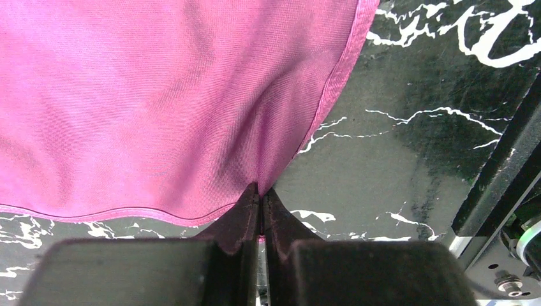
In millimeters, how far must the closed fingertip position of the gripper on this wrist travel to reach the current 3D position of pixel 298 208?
27

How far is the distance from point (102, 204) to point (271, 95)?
0.389ft

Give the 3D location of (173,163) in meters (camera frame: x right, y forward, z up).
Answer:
(-0.045, 0.136, -0.004)

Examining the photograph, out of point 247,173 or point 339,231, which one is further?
point 339,231

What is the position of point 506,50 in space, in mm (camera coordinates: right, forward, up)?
(89, 101, 39)

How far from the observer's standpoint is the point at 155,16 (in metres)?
0.10

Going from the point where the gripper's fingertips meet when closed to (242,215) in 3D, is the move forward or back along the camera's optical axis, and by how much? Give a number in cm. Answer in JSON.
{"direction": "back", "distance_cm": 5.3}

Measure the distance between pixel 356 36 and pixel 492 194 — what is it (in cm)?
12.4

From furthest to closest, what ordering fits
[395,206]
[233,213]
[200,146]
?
[395,206] → [200,146] → [233,213]

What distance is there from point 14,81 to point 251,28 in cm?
10.0

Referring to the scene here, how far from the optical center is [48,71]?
0.11m

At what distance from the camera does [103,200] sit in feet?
0.51

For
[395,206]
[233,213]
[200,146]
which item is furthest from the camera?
[395,206]

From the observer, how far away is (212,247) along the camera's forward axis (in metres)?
0.04

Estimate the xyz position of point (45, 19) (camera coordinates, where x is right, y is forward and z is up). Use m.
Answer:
(-0.078, 0.097, 0.049)

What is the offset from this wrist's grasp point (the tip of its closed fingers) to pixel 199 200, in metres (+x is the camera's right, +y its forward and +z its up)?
(-0.033, 0.000, -0.007)

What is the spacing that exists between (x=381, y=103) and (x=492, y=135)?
5.7 centimetres

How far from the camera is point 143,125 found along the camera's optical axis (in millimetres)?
123

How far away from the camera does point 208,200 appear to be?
5.87 inches

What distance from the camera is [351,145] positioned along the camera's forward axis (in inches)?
5.12

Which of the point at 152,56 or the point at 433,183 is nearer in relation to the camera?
the point at 152,56

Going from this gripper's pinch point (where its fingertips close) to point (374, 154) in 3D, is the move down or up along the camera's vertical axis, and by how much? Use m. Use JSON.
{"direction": "up", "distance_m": 0.018}

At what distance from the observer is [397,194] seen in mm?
150

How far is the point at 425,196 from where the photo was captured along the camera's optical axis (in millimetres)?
151

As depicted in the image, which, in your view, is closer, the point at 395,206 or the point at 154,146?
the point at 154,146

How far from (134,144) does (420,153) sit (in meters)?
0.14

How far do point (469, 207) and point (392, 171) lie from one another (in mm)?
62
